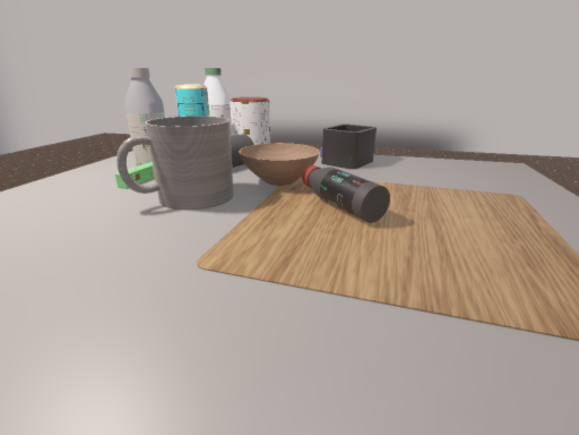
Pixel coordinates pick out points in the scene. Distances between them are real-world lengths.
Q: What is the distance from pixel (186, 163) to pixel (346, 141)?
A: 292 millimeters
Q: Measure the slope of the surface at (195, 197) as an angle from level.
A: 89 degrees
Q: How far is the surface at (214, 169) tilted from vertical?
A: 1 degree
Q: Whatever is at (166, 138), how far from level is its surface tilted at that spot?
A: 90 degrees
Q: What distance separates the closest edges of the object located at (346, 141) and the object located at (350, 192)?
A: 128 millimeters
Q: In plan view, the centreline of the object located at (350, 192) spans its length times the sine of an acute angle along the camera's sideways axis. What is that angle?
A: 30 degrees
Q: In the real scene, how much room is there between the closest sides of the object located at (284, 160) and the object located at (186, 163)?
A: 20 millimeters
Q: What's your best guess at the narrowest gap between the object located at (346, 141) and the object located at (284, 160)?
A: 75 millimeters
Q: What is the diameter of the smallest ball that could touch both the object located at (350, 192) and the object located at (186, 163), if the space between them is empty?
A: 93 millimeters
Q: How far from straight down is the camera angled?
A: 66 degrees
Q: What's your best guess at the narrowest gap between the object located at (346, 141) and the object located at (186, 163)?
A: 207 millimeters
